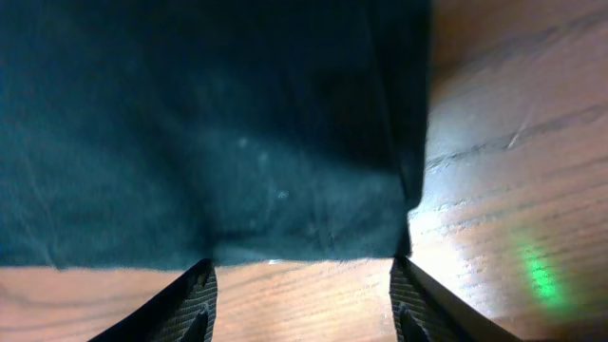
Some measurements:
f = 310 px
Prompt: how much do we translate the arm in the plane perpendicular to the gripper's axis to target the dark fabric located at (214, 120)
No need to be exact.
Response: Left 2 centimeters, up 5 centimeters

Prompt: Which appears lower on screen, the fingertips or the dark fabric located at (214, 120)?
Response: The fingertips

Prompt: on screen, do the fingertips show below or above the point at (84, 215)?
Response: Below

